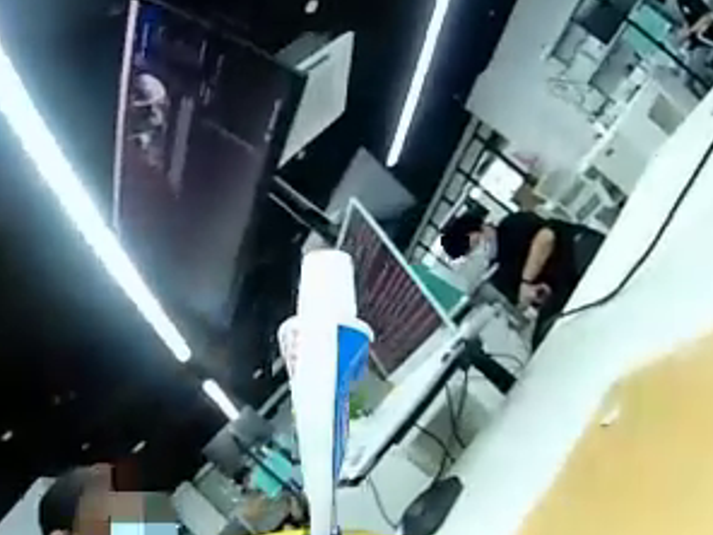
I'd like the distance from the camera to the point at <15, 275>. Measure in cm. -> About 244.2 centimetres
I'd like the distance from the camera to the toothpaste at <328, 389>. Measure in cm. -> About 12.5 centimetres
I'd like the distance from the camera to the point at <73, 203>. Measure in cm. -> About 223.8 centimetres
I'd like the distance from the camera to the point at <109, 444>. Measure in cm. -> About 449.7 centimetres
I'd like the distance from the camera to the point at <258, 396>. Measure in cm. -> About 571.4 centimetres
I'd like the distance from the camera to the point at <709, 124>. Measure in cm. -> About 69.3 centimetres
